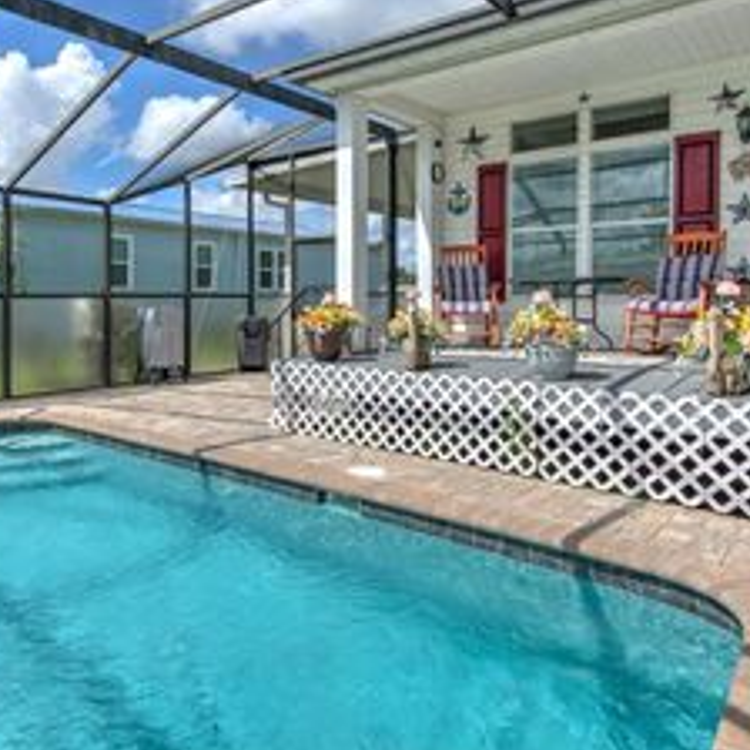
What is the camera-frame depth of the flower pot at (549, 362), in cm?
478.9
